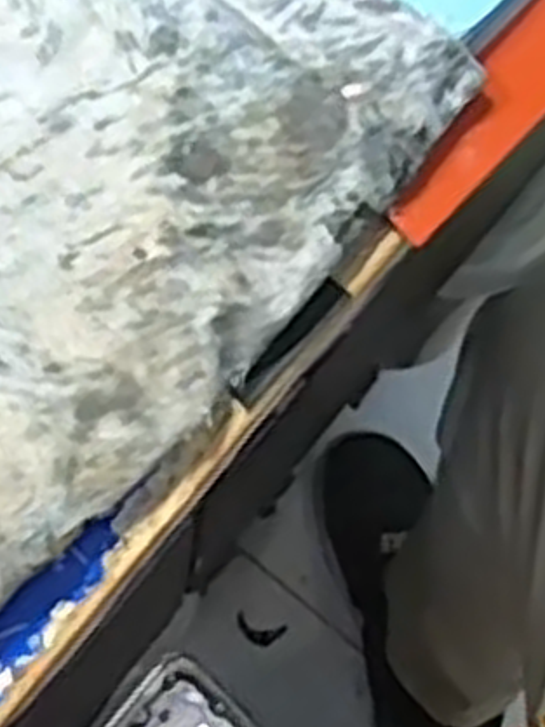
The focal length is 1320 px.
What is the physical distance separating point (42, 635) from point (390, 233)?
133 mm

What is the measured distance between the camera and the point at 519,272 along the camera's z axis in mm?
646

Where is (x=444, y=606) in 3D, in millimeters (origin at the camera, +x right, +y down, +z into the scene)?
(105, 149, 822)

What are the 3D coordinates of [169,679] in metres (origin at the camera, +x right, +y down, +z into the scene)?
(-0.022, 0.066, 0.277)

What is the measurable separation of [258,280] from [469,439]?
1.194ft

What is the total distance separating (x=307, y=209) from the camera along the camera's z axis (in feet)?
1.074

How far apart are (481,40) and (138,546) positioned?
0.157 m

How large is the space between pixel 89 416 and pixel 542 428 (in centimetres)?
34.6

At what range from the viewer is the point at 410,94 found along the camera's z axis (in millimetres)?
334

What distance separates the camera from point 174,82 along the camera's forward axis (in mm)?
331

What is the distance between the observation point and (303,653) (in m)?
1.100

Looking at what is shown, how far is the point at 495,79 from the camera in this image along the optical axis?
1.162 ft

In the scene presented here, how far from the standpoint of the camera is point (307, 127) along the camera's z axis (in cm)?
33.3

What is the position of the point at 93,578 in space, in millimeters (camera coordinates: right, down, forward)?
(-42, 51, 310)

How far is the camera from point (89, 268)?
320 mm

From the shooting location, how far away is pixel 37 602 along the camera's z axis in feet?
1.003

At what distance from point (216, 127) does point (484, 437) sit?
1.150 feet
